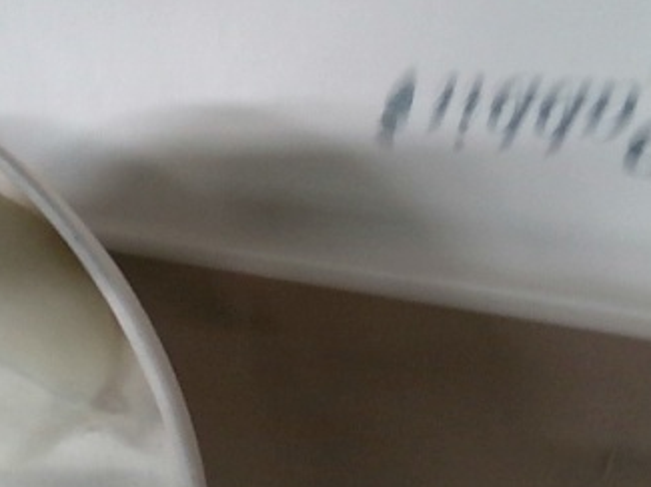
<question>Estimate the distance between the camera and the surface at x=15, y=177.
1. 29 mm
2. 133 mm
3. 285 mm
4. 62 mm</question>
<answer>2.</answer>
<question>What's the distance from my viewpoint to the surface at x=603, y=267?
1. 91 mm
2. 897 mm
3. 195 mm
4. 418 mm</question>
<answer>3.</answer>
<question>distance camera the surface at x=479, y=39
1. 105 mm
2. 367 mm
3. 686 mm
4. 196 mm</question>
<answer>4.</answer>
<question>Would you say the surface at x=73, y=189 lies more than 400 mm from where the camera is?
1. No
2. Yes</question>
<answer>1.</answer>
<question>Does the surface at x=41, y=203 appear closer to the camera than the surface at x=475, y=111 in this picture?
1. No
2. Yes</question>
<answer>2.</answer>
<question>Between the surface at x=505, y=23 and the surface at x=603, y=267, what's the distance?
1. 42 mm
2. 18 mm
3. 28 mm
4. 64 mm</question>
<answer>4.</answer>
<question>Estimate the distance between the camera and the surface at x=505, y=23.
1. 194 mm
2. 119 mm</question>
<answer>1.</answer>
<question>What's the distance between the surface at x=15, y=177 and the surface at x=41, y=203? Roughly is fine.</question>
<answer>7 mm</answer>
